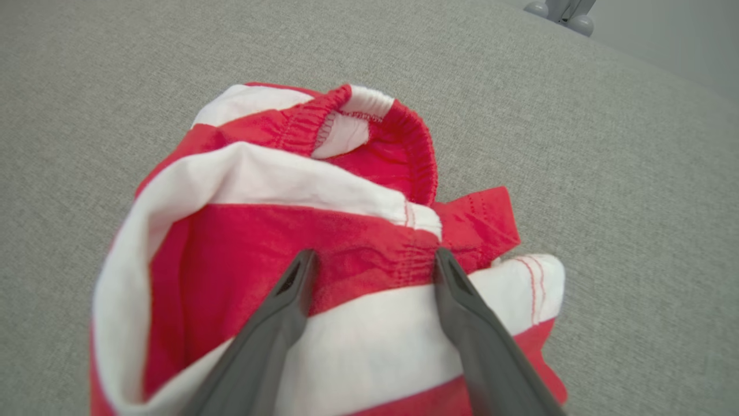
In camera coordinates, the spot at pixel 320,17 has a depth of 20.4 centimeters.
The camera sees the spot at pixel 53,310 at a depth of 13.4 centimeters.
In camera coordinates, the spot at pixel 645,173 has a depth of 16.3 centimeters.
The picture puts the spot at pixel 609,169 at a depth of 16.2 centimeters.
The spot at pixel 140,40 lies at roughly 19.2 centimeters from the camera.
